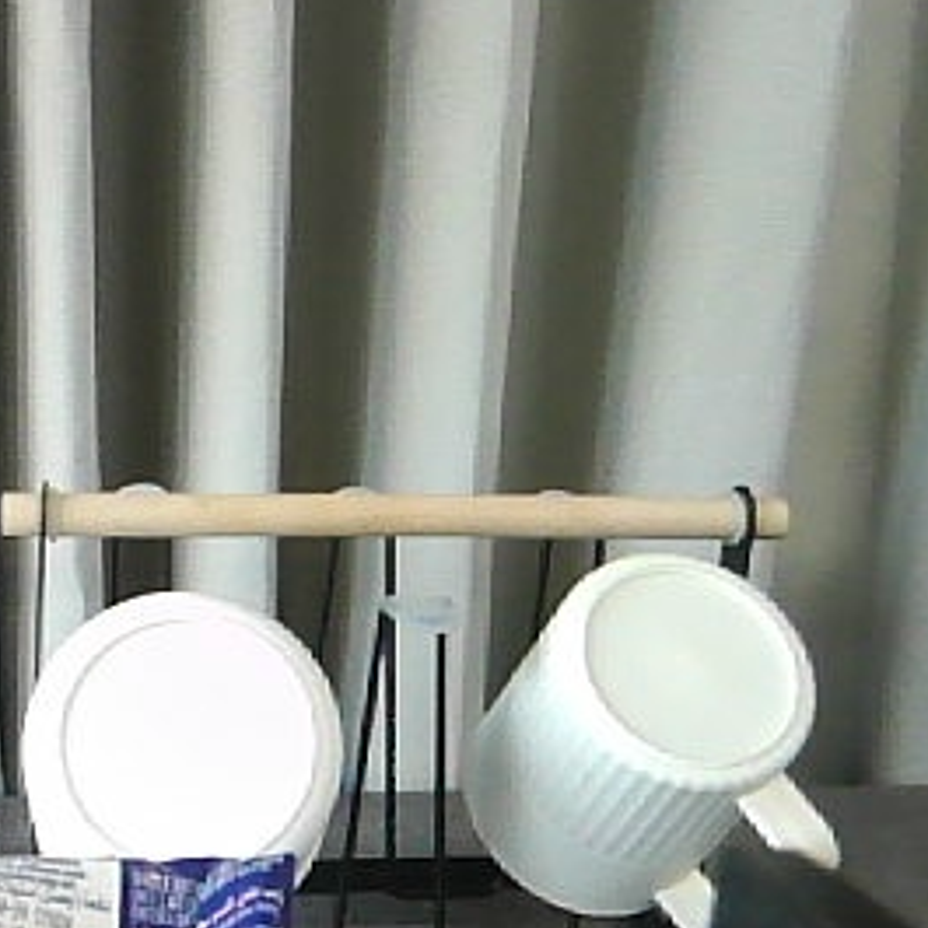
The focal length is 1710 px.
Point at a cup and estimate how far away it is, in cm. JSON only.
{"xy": [649, 723], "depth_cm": 47.6}
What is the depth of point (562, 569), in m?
0.609
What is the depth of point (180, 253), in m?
0.634
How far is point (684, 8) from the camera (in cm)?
62.5
